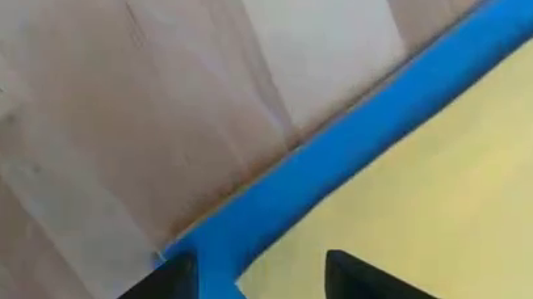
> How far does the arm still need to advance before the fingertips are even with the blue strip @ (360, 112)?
2.1 centimetres.
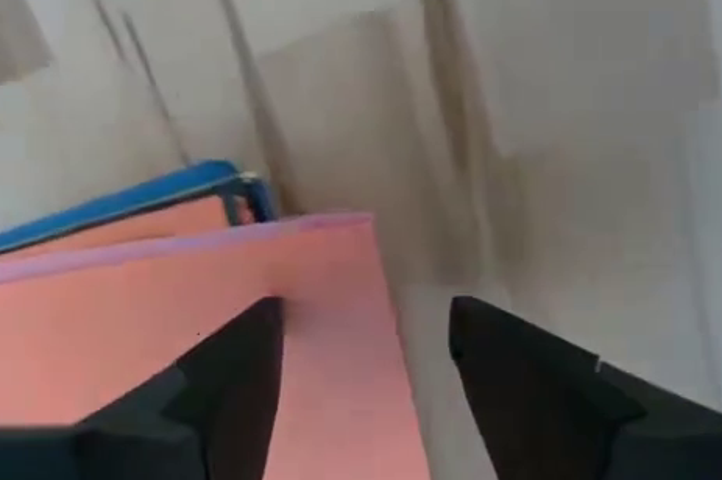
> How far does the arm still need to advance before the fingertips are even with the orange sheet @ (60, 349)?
1.1 centimetres.
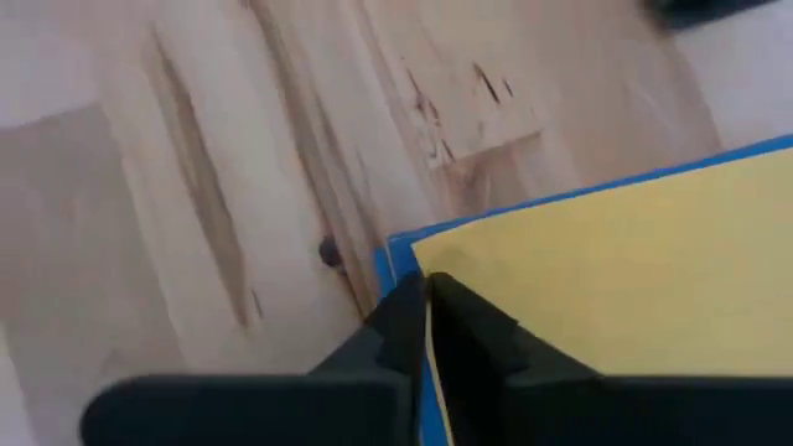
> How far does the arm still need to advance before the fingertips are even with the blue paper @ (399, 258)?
1.3 centimetres.
